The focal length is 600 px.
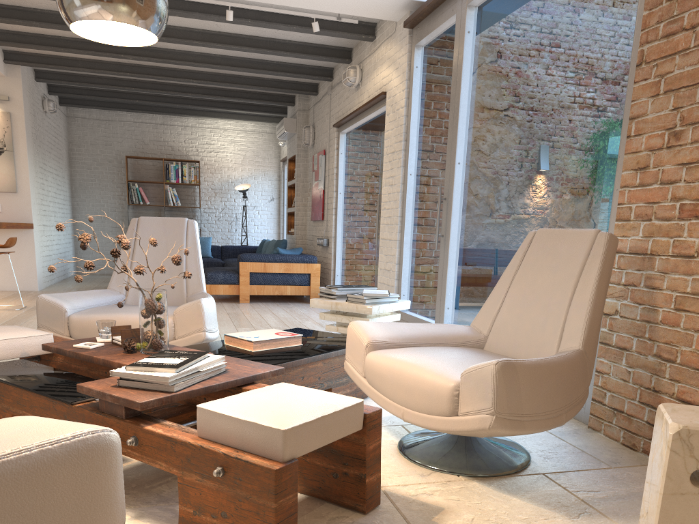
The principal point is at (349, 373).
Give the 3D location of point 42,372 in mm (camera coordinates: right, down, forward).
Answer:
(-1282, 0, 2486)

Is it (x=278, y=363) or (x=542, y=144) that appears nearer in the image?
(x=278, y=363)

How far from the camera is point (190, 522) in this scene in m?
1.83

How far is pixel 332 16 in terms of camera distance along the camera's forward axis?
5920mm

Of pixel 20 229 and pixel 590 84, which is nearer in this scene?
pixel 590 84

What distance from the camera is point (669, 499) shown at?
1442 mm

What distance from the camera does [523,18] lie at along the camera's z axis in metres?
3.69

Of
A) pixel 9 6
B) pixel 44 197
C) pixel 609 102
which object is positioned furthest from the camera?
pixel 44 197

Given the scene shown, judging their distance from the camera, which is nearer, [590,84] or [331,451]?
[331,451]

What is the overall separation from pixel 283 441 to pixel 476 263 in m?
3.12

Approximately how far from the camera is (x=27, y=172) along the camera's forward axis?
26.1 feet

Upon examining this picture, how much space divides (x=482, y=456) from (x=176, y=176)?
1037 cm

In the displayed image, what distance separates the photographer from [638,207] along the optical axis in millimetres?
2683

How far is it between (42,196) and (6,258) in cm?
120

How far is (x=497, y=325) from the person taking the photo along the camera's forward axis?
9.32ft

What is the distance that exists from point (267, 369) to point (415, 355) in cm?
62

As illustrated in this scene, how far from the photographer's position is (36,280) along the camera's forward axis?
8.29 m

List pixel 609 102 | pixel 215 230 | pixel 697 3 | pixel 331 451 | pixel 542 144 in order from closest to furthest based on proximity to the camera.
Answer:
pixel 331 451 → pixel 697 3 → pixel 609 102 → pixel 542 144 → pixel 215 230

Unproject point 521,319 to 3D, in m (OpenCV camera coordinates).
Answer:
(0.79, -0.25, 2.75)

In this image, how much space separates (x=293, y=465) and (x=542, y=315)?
59.8 inches

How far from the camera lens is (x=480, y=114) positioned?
4249 millimetres

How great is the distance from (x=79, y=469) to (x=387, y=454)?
1597 millimetres

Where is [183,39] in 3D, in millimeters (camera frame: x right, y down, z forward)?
(-1796, -3600, 6431)
